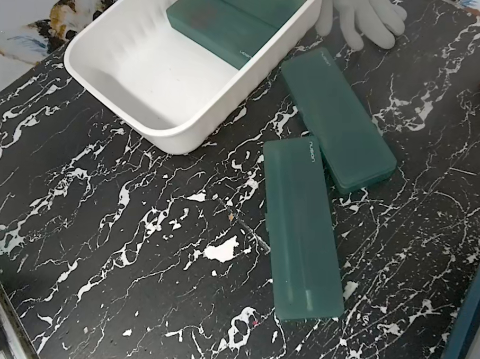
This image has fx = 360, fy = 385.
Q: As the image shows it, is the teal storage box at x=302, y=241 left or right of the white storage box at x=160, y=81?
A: right
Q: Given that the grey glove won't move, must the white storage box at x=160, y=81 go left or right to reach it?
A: right
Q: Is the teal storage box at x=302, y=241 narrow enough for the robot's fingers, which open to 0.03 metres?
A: No.
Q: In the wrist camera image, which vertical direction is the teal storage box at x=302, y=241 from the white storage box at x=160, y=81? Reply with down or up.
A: down
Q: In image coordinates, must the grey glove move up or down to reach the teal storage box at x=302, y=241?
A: down
